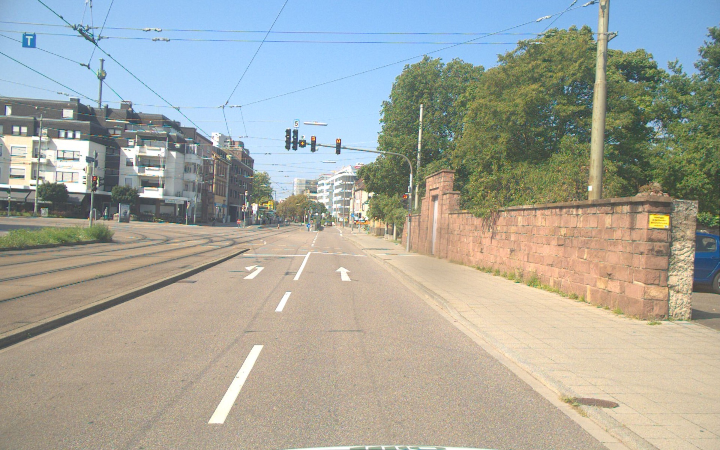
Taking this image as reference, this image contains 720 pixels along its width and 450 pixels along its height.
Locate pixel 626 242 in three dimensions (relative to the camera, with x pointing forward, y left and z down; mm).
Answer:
(10716, -4613, 352)

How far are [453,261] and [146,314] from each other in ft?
50.2

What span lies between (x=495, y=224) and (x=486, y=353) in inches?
478

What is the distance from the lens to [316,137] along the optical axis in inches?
1320

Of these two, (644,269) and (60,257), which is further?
(60,257)

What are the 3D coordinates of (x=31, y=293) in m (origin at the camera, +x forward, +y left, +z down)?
(10.98, 6.07, 1.25)

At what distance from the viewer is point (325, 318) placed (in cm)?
988

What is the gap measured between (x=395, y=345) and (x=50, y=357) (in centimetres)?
400

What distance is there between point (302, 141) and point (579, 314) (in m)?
24.9

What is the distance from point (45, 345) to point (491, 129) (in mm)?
30532

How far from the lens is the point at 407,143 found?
43064 millimetres

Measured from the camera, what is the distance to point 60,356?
6.64m

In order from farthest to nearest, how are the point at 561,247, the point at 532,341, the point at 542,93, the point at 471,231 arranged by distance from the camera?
1. the point at 542,93
2. the point at 471,231
3. the point at 561,247
4. the point at 532,341

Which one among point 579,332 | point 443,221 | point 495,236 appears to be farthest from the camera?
point 443,221

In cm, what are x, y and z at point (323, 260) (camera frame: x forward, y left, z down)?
(2431, 170, 149)

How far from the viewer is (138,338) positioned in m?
7.93

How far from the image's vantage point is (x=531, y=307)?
10.9 m

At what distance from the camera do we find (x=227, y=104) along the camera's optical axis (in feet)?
76.1

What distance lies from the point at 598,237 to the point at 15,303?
412 inches

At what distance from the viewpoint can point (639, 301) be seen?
10.1 m

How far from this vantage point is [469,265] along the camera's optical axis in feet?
70.8

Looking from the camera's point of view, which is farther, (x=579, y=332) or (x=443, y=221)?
(x=443, y=221)

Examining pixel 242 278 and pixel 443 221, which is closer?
pixel 242 278
